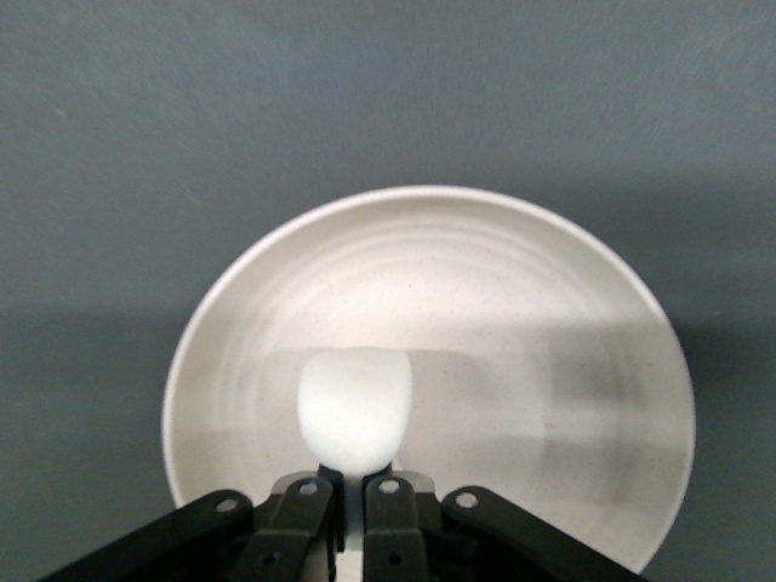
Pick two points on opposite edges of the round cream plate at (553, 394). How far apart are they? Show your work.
True size ≈ 18.6 cm
Edges: (189, 326), (692, 400)
Size in the image = √((692 - 189)² + (400 - 326)²) = 508 px
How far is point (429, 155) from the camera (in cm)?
17.6
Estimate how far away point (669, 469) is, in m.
0.177
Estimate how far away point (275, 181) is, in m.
0.180
